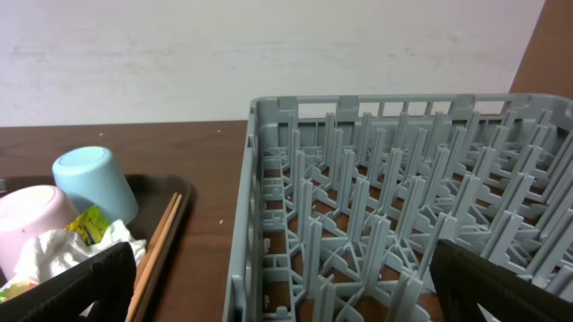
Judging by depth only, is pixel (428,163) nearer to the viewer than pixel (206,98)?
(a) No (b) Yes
b

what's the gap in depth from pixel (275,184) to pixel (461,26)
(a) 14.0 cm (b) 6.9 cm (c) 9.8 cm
a

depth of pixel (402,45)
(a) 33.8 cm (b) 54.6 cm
b

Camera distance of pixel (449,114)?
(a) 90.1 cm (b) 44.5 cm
b

